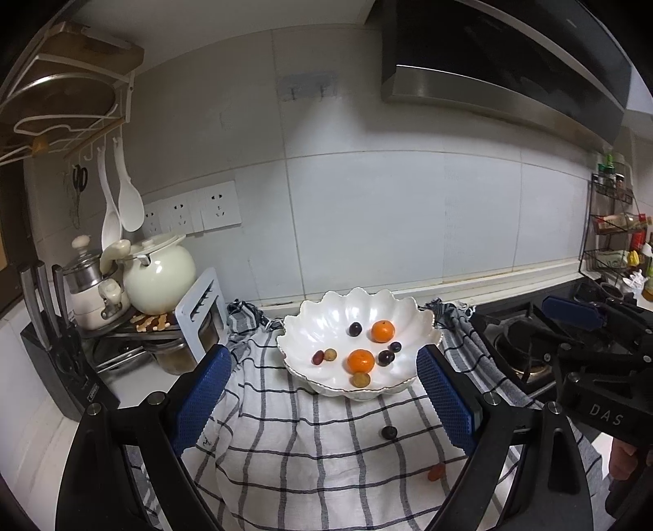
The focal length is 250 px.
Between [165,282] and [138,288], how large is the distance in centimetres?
5.5

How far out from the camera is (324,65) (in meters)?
0.360

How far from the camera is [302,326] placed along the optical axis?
483mm

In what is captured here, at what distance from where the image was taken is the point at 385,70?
328mm

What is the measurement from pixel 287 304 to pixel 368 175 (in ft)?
1.092

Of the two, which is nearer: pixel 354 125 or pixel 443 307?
pixel 354 125

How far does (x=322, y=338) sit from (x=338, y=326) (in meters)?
0.045

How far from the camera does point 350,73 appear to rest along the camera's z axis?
37.1 centimetres

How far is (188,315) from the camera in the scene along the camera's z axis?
0.358m

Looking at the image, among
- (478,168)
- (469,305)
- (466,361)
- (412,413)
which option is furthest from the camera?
(469,305)

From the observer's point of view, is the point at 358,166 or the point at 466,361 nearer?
the point at 466,361

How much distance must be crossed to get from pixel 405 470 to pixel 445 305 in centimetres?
35.0

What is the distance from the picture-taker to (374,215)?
0.501 m

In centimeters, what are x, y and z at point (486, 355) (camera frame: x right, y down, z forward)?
(27.6, 13.2, 34.4)

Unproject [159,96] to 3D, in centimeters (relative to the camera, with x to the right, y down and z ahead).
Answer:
(-35.6, -39.2, 34.8)

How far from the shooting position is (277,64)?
354 mm

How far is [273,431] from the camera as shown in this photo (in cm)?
31.7

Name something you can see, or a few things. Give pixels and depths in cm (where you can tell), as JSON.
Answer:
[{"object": "spice rack", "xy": [612, 229]}, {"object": "grey rack", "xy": [202, 315], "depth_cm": 41.3}, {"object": "cream pot", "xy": [159, 276], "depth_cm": 36.9}, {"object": "white scalloped bowl", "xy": [408, 317], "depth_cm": 48.5}, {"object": "small red fruit", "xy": [437, 473], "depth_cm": 21.4}, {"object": "knife block", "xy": [61, 360]}]
